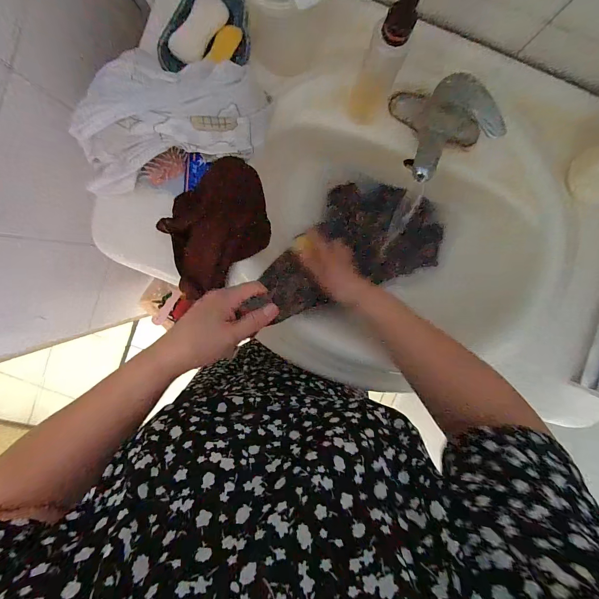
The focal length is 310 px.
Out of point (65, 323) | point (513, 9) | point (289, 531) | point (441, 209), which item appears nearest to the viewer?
point (289, 531)

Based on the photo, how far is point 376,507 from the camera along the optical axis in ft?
0.687

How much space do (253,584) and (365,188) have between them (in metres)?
0.490

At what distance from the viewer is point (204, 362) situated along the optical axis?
0.295 m

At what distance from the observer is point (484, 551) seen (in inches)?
7.32

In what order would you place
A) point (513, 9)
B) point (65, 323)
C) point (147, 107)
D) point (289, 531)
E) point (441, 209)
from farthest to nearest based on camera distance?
point (65, 323) → point (441, 209) → point (513, 9) → point (147, 107) → point (289, 531)

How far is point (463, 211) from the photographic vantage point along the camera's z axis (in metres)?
0.502

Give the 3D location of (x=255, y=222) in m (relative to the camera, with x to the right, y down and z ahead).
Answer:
(-0.060, -0.104, 0.426)

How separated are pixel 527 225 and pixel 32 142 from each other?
27.29 inches

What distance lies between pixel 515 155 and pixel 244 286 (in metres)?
0.421

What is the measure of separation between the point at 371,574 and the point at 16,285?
1.953ft

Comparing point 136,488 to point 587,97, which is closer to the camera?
point 136,488

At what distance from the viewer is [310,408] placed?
1.032 ft

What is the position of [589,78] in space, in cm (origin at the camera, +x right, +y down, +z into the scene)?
(34.5, -26.2, 37.3)

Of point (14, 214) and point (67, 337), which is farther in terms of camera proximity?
point (67, 337)

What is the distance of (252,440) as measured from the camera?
0.867 ft

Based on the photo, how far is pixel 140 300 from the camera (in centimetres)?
79.2

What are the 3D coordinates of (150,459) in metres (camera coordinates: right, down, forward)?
(-0.109, 0.117, 0.230)

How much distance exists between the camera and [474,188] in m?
0.484

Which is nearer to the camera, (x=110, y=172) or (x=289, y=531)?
(x=289, y=531)

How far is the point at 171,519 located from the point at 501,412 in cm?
31.0

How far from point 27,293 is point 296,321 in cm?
44.9

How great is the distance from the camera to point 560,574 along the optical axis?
17.2 cm
